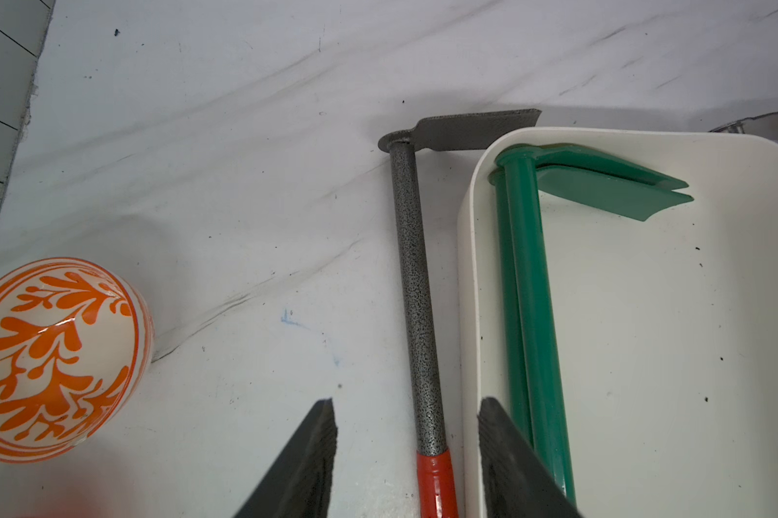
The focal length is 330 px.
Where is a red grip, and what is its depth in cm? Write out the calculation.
Pixel: (435, 468)
Opposite edges: (418, 486), (454, 483)
Apparent size = sqrt((454 - 418)^2 + (486 - 483)^2) = 36 px
Physical size: about 2.6 cm
Distance = focal length * physical size / apparent size = 330 * 2.6 / 36 = 23.8 cm
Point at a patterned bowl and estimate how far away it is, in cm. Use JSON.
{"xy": [48, 360], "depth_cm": 23.4}
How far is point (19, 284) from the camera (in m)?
0.214
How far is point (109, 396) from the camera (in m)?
0.231
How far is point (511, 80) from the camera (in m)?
0.323
